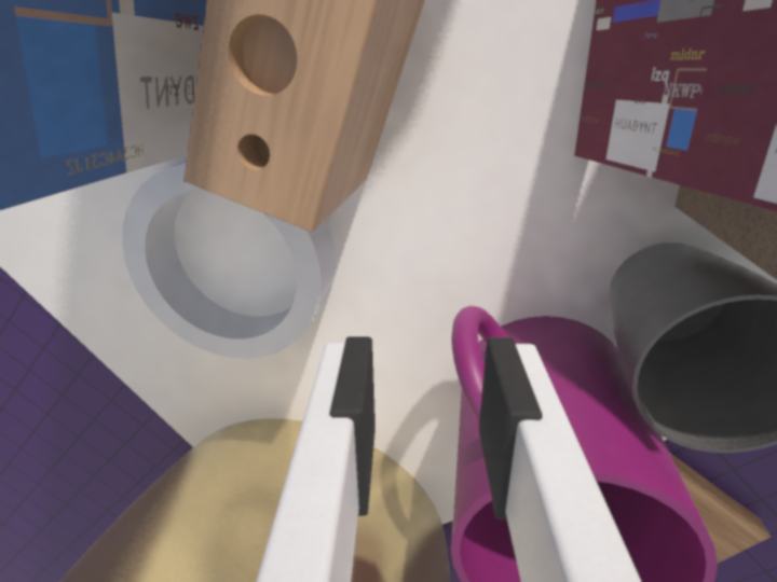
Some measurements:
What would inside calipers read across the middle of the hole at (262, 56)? 0.019 m
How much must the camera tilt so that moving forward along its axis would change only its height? 27 degrees
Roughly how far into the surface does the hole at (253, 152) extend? 0.014 m
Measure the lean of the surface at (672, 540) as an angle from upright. 0 degrees
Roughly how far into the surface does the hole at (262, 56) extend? 0.009 m
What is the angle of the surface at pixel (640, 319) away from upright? 4 degrees
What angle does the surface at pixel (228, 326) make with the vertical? 0 degrees
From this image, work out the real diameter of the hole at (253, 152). 0.010 m
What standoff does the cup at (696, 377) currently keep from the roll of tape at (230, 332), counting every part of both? 0.125 m
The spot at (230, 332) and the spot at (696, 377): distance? 0.214 m
